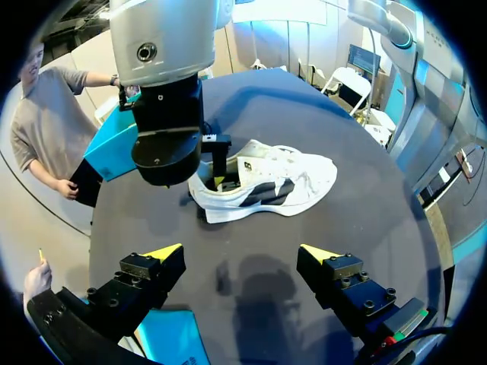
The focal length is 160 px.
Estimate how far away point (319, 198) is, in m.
0.302
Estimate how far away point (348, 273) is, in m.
0.055
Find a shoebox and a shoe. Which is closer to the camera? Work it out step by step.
Shoebox: pixel (109, 151), depth ~ 34.4 cm
Shoe: pixel (281, 180), depth ~ 25.7 cm
Comparison: 25.7 < 34.4
Closer: shoe
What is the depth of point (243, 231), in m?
0.293
